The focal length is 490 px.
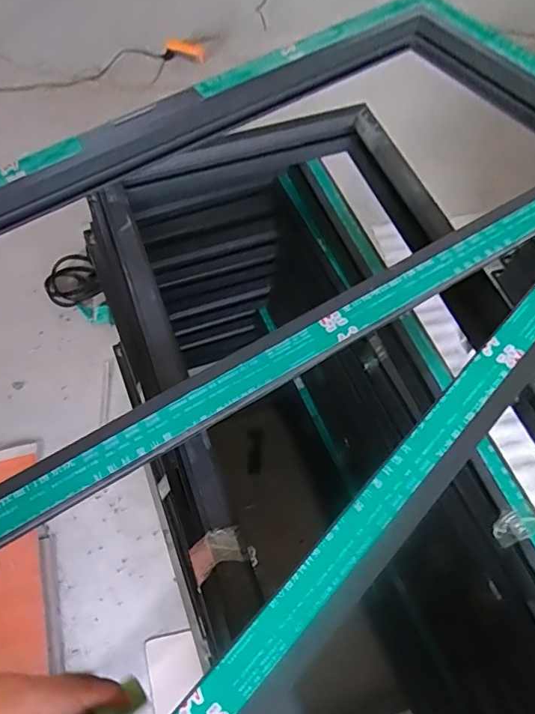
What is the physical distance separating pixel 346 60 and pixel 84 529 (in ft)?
4.084

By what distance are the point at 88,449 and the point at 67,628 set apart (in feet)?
2.974

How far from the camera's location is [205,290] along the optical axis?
52.99 inches

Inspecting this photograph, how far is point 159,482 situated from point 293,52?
2.955 feet

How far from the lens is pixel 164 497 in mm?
1175

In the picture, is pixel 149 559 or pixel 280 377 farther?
pixel 149 559

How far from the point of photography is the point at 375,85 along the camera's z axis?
3.960 ft

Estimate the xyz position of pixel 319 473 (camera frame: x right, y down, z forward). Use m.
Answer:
(0.143, 0.345, 1.392)

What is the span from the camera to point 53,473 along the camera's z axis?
0.526m

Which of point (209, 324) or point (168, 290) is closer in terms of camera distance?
point (168, 290)

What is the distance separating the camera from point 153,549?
1265 mm

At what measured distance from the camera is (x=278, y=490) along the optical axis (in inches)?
55.31

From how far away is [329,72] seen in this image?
1.116 metres

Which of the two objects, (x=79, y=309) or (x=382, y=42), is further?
(x=79, y=309)

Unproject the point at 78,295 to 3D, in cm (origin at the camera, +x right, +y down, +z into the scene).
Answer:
(-66.5, -18.9, 174.2)

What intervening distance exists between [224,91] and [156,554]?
105.1 centimetres

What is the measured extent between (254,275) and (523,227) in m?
0.696

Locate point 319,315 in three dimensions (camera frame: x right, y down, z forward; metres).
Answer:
(0.062, -0.041, 0.693)

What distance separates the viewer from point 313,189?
1096 mm

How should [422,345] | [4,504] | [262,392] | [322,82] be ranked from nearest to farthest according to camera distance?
[4,504] < [262,392] < [422,345] < [322,82]

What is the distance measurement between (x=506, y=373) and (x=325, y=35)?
0.763 meters

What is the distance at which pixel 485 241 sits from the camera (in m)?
0.785

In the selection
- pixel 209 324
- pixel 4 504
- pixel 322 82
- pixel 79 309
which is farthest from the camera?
pixel 79 309
